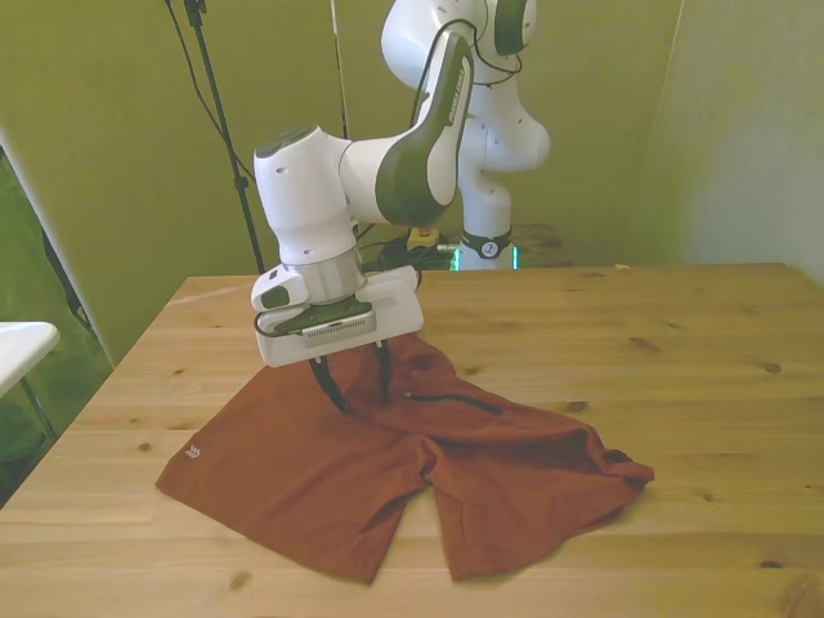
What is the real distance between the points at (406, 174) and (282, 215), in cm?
13.3
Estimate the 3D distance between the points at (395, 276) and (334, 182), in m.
0.129
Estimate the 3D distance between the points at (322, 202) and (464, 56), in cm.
26.0
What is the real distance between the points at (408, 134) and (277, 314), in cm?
24.6
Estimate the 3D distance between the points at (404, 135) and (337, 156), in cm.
8.0
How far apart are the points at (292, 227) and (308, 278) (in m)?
0.058
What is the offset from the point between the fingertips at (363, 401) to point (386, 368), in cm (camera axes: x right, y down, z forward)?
3.2, -4.6, -2.8
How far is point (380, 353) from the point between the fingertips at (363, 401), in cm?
8.1
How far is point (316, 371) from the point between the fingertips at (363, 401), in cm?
8.3
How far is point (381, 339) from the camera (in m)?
0.619
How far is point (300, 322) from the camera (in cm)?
58.7
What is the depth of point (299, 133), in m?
0.498
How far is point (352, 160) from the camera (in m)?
0.549
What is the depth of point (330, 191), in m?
0.515
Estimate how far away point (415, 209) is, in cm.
52.2
